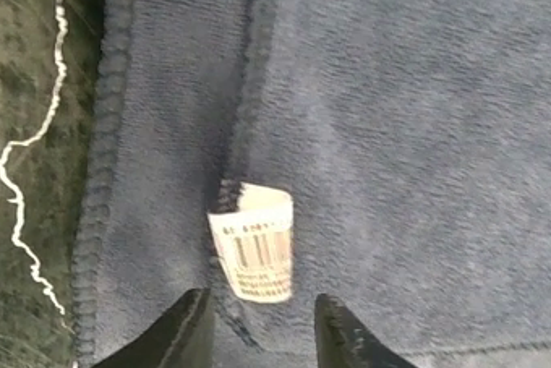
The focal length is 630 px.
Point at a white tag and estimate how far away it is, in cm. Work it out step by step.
Position in the image: (252, 240)
Edges: (250, 184), (250, 300)
Span in pixels = 300 - 184 = 116 px
True span ≈ 2.8 cm
Distance = focal length · true span / span in pixels = 630 · 2.8 / 116 = 15.2 cm
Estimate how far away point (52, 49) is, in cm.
13.6
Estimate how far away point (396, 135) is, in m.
0.169
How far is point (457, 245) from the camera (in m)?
0.192
